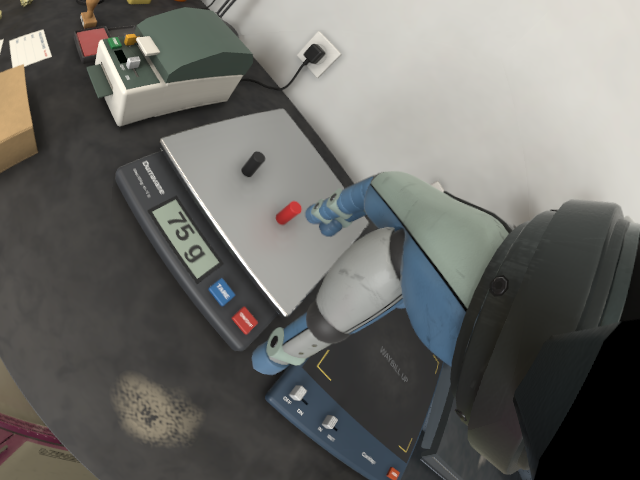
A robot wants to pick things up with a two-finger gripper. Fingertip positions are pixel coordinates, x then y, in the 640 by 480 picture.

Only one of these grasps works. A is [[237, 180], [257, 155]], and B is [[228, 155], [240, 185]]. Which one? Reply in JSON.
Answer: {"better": "A", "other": "slips"}

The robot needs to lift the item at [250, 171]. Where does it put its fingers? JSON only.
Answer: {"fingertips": [[237, 160], [261, 176]]}

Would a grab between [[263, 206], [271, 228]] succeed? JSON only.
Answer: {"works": false, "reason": "misses"}

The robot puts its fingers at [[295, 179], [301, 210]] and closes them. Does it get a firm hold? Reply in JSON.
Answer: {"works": false, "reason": "misses"}

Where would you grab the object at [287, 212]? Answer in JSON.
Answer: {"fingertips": [[274, 205], [293, 228]]}

